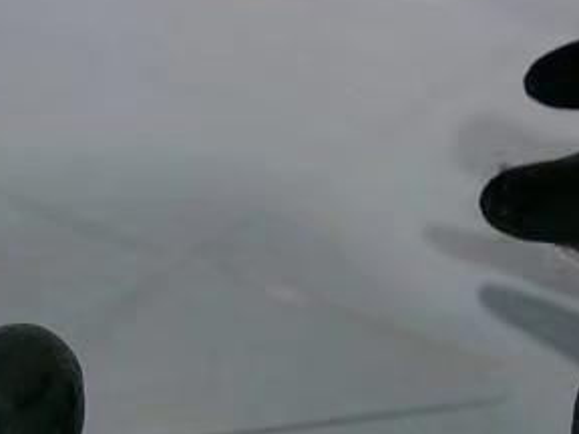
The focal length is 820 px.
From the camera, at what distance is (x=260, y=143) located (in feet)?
0.96

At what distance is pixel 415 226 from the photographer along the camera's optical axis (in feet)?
0.83

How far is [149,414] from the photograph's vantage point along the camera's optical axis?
0.542ft

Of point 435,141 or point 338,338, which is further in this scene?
point 435,141

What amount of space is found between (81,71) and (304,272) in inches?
6.19

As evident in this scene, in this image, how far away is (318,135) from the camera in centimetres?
30.4

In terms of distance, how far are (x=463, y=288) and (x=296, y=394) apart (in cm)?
6.9

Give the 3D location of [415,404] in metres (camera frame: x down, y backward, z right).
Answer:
(0.042, -0.179, 0.028)

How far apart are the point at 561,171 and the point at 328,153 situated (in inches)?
3.65

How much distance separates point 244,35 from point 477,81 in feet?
0.37

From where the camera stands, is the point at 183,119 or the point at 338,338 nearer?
the point at 338,338

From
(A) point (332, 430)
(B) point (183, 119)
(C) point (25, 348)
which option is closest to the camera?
(C) point (25, 348)

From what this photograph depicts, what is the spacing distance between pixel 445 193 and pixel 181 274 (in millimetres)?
102

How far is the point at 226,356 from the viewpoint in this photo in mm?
185

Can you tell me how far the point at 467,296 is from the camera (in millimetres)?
221

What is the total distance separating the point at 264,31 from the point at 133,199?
0.630ft

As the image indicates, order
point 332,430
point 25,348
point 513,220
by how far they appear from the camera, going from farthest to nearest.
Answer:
point 513,220, point 332,430, point 25,348

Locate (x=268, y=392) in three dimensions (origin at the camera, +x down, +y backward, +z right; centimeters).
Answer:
(3.9, -17.7, -0.5)

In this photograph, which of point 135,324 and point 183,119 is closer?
point 135,324

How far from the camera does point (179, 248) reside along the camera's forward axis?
22.4cm

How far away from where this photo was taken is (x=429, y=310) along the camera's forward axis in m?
0.21

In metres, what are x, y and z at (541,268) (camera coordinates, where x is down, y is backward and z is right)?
(0.015, -0.238, 0.073)

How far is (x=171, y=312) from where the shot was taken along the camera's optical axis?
197mm
